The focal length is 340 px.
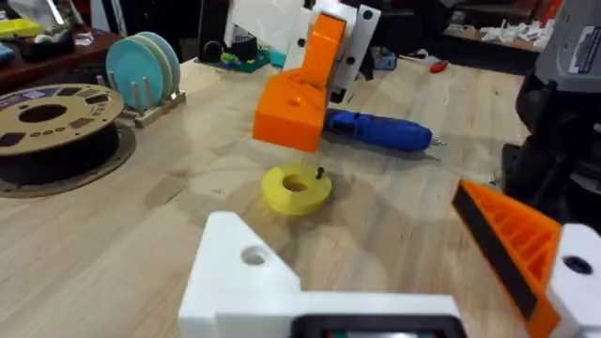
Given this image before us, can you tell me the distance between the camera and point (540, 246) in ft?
0.53

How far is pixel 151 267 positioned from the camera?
0.34m

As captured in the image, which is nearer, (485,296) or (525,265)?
(525,265)

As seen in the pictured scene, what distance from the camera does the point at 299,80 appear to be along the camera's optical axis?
0.745 ft

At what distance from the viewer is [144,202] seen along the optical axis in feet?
1.38

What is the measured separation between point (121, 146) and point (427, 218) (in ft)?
1.45

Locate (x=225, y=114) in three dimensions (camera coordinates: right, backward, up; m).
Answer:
(-0.130, -0.617, 0.106)

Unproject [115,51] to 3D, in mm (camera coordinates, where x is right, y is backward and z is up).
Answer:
(-304, -569, 202)

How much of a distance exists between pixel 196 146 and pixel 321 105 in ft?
1.18

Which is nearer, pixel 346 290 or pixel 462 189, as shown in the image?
pixel 462 189

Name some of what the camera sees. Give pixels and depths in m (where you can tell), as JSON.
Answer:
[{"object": "holder", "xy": [145, 116], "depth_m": 0.567}, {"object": "ring", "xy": [295, 188]}, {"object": "small dark screw", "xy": [319, 174], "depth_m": 0.440}]

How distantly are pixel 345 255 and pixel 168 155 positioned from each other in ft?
0.98

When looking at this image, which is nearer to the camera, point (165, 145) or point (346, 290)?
point (346, 290)

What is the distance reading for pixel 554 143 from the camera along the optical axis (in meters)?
0.37

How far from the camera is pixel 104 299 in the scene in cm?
31.2

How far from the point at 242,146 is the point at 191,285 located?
424 millimetres

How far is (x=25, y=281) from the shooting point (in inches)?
12.79

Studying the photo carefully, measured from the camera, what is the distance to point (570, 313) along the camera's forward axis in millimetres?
119
